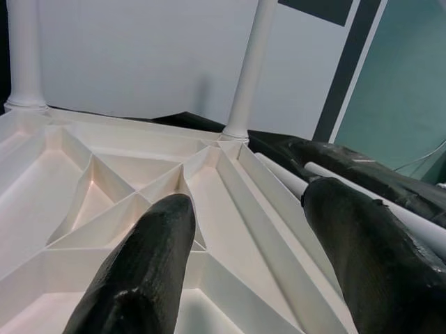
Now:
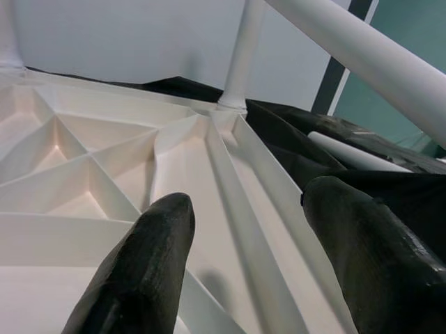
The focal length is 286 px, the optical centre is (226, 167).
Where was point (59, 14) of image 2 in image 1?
[79, 57]
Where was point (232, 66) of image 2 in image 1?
[237, 104]
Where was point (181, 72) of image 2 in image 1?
[188, 105]
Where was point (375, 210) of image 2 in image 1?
on the gripper
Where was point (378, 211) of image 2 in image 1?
on the gripper
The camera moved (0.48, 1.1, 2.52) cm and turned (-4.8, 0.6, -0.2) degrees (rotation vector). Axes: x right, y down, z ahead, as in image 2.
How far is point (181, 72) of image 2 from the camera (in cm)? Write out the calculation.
Same point in image 1: (188, 105)
Lens distortion: small
Without the rotation = (188, 105) rotated by (4.8, -0.6, 0.2) degrees = (184, 79)
Disparity in y = 79 − 72 = 7 px, too small to triangulate
Depth by eye ≈ 65.8 cm
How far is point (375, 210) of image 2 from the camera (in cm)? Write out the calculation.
Same point in image 1: it moves with the camera, so can't triangulate
Depth by eye ≈ 7.1 cm
